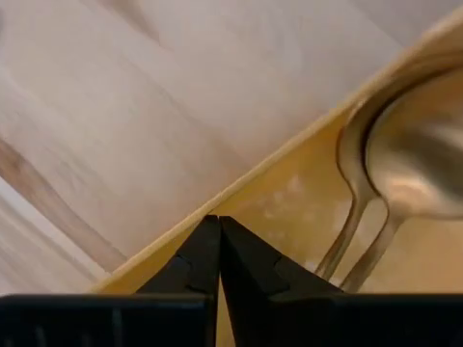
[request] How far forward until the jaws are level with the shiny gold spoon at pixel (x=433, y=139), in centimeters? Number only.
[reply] 3.1
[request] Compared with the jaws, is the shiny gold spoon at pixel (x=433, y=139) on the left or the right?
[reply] right
